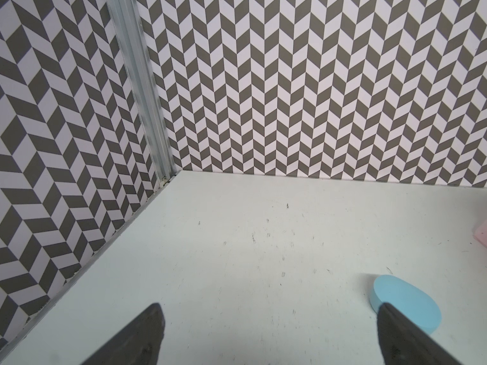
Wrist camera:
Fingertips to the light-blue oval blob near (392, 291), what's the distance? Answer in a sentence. The distance separating the light-blue oval blob near (392, 291) from the fingertips is 0.205m.
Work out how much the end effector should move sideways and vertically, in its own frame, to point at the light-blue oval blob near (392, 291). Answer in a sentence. In the tool frame, pointing the fingers straight at the light-blue oval blob near (392, 291) calls for a shift of 0.144m to the right and 0.109m down.
